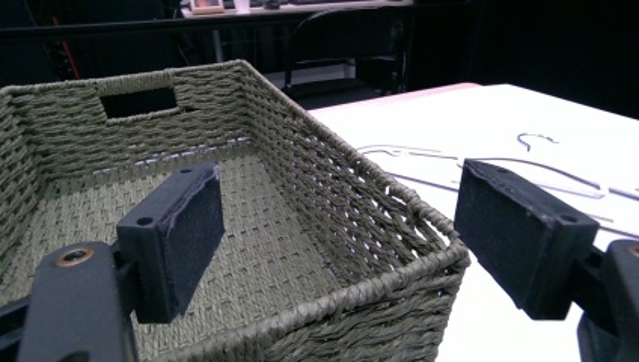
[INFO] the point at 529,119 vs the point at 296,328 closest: the point at 296,328
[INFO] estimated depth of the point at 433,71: 57.1 inches
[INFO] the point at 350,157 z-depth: 8.0 inches
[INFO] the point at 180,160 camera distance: 17.1 inches
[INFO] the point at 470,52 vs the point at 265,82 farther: the point at 470,52
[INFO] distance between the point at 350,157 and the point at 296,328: 4.6 inches
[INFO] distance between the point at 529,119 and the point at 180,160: 21.8 inches
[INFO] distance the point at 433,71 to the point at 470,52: 8.8 inches
